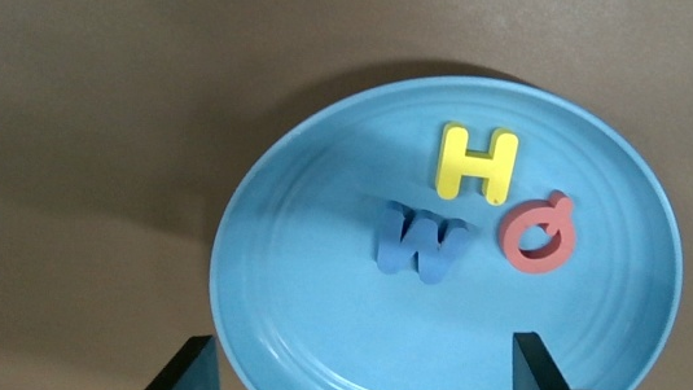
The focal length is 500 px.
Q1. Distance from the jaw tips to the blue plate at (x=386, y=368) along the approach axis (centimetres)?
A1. 7.5 cm.

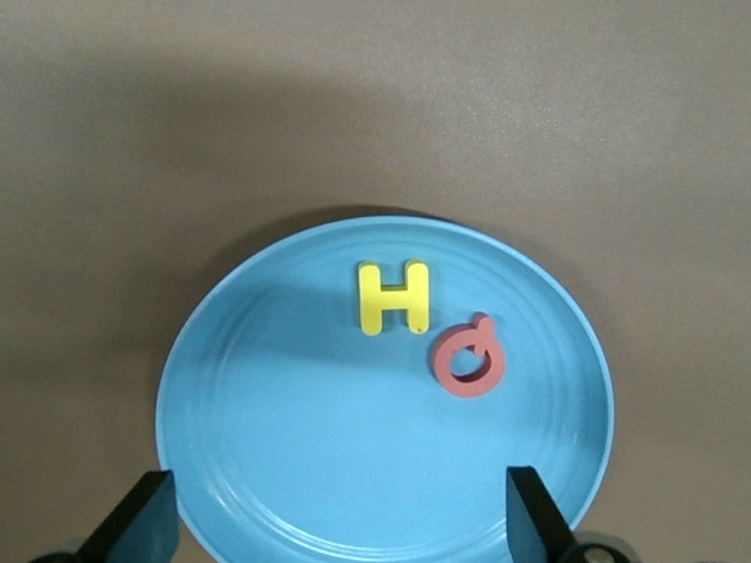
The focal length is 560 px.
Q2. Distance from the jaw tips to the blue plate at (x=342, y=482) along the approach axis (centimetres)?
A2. 9.8 cm.

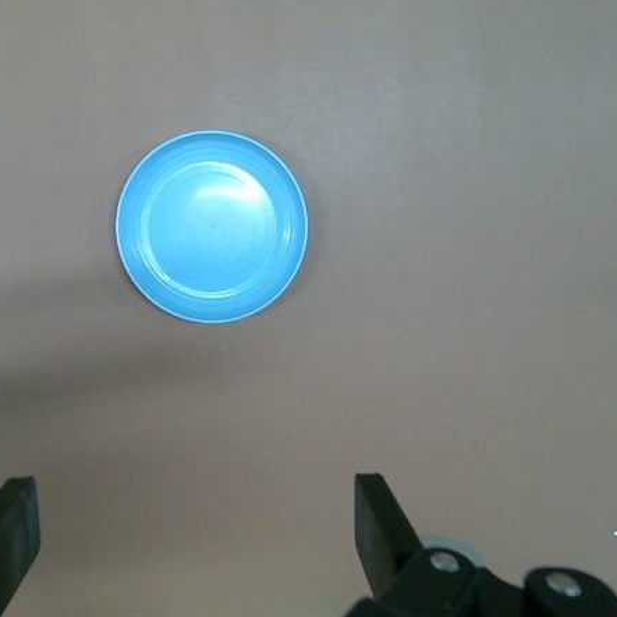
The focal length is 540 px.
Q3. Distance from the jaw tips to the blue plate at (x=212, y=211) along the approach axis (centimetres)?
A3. 41.9 cm.

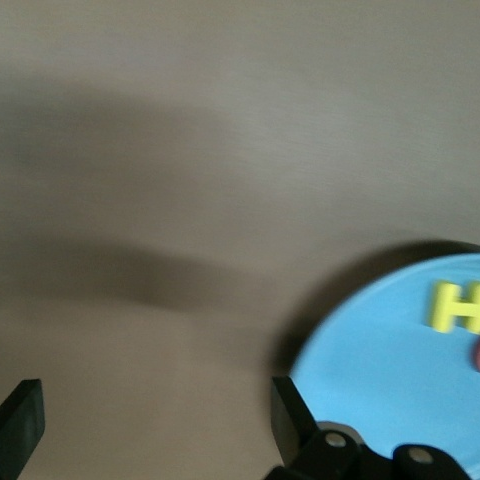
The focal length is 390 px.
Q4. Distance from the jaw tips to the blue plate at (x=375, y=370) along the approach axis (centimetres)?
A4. 7.7 cm.

